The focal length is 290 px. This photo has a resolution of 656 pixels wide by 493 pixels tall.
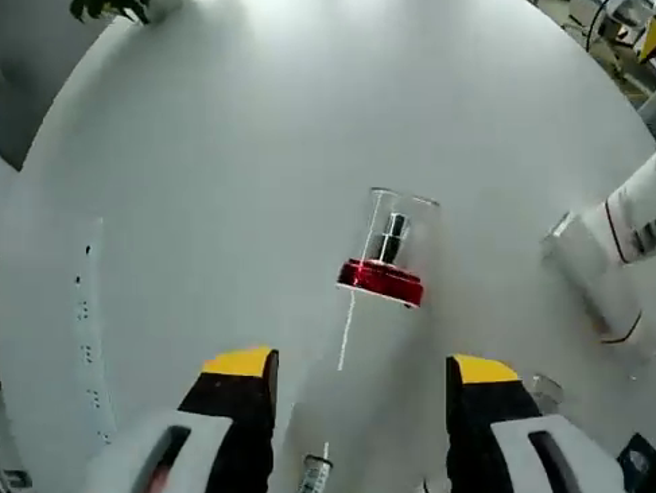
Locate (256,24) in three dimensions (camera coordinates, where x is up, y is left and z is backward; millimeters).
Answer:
(277, 98, -273)

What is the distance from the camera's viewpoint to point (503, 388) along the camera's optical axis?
0.072 metres

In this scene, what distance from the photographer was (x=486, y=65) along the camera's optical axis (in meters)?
0.185

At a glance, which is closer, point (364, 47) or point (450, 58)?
point (450, 58)

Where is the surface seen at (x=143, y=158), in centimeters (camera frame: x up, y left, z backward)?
(8.3, 18.6, -23.1)

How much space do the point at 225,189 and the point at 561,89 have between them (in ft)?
0.992

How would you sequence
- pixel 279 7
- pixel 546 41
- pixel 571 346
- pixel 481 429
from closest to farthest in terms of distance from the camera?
pixel 481 429
pixel 571 346
pixel 546 41
pixel 279 7

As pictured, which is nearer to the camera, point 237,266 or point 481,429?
point 481,429

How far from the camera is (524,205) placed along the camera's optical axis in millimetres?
145

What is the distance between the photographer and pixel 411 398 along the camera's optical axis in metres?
0.129

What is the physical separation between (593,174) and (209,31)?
0.483m

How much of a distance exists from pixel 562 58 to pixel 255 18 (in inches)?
15.07

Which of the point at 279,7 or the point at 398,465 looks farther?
the point at 279,7

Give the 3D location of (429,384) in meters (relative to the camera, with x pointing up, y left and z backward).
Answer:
(-0.073, -0.051, -0.130)

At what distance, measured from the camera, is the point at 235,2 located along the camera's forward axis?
0.329 metres

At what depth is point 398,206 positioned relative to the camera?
0.533 ft

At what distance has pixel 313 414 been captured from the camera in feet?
0.449

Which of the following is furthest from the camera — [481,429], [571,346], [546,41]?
[546,41]

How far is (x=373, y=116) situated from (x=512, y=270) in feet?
0.454

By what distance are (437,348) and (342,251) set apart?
0.075 metres

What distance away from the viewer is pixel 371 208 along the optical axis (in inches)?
6.52

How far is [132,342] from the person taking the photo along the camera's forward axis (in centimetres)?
17.3

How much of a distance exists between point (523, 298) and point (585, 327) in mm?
53
